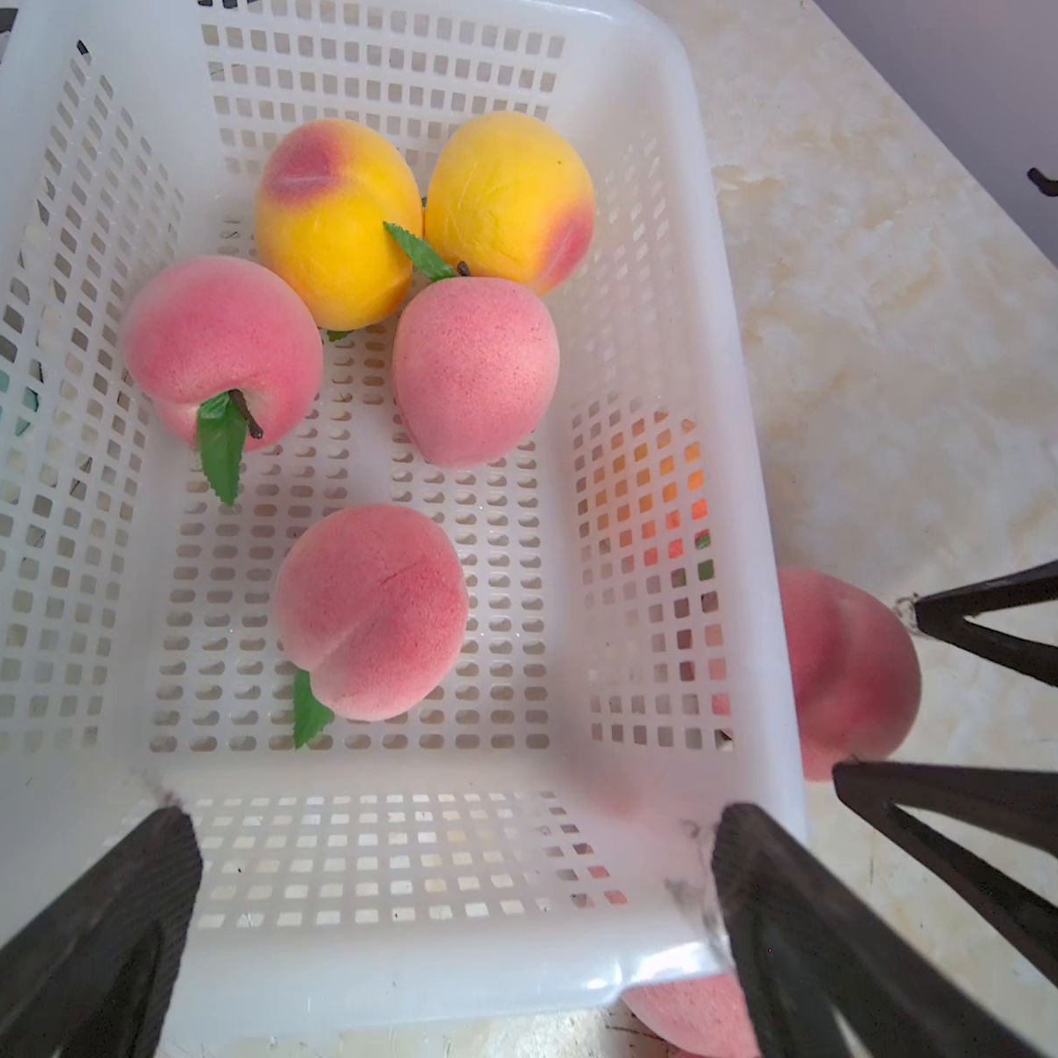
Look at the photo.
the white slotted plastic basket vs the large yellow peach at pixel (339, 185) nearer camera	The white slotted plastic basket
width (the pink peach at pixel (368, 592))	65 mm
